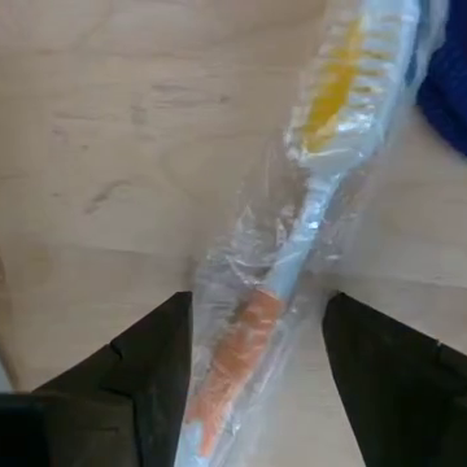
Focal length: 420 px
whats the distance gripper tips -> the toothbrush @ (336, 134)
About 1.9 in straight-line.
